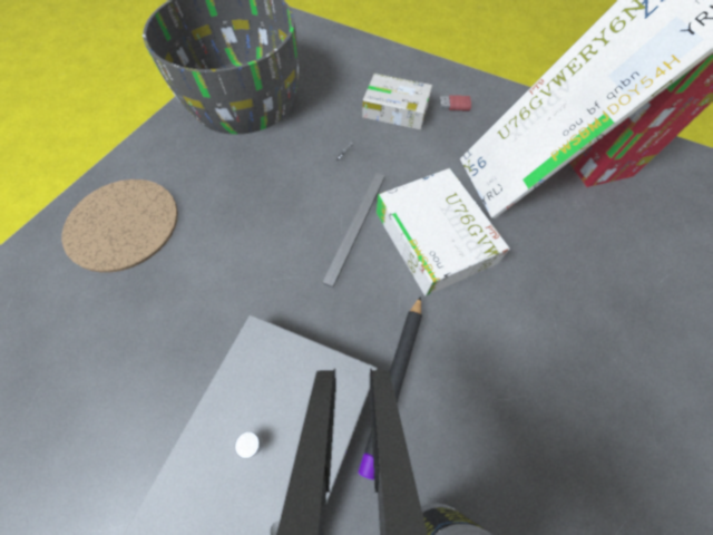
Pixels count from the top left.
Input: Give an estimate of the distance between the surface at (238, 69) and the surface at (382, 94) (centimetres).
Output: 13.9
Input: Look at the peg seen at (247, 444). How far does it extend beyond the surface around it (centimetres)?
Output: 1.2
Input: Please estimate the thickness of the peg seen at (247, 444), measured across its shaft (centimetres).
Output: 1.2
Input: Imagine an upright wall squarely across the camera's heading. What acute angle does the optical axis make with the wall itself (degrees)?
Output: 26
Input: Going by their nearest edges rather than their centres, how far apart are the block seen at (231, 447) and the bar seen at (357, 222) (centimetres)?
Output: 5.0
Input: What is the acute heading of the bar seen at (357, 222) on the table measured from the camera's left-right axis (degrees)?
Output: 68
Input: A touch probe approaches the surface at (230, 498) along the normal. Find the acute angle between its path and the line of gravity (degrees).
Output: 0
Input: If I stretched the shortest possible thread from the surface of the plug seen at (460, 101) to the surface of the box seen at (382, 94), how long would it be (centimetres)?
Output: 1.2
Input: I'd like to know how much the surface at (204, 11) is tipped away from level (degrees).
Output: 88
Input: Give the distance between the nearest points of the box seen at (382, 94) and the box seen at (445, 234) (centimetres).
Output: 7.6
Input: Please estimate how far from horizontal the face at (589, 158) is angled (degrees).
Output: 90
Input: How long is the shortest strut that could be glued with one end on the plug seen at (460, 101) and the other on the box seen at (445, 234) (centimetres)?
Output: 10.3
